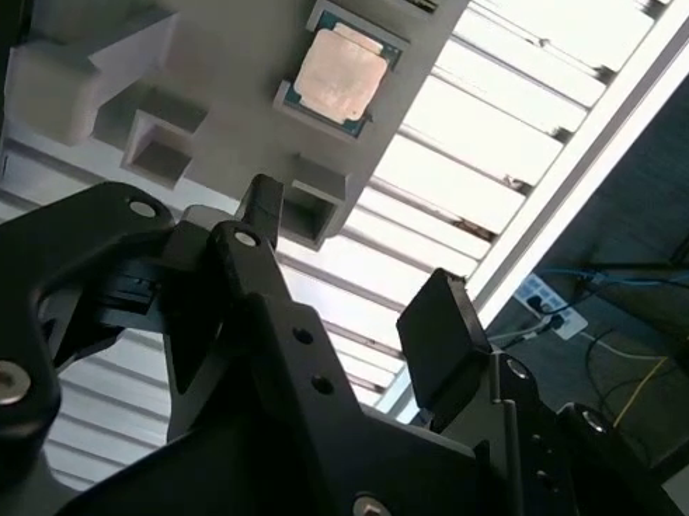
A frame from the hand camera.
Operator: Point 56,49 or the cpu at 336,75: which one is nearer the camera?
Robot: point 56,49
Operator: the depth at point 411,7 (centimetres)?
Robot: 28.7
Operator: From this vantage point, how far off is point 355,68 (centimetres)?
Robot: 31.0
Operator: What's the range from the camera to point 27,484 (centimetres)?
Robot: 5.8
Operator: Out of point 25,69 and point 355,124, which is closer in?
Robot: point 25,69
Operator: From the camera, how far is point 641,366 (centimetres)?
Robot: 150.6
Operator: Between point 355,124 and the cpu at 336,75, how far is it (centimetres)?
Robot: 3.2
